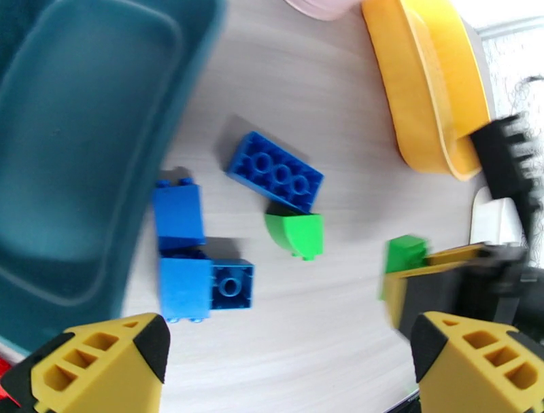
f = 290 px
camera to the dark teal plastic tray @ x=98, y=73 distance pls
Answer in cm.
14.7 cm
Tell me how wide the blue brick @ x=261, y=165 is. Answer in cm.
3.4 cm
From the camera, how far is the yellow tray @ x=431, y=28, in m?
0.304 m
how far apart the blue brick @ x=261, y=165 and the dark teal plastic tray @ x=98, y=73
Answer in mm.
134 mm
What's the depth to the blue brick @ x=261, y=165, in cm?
19.2 cm
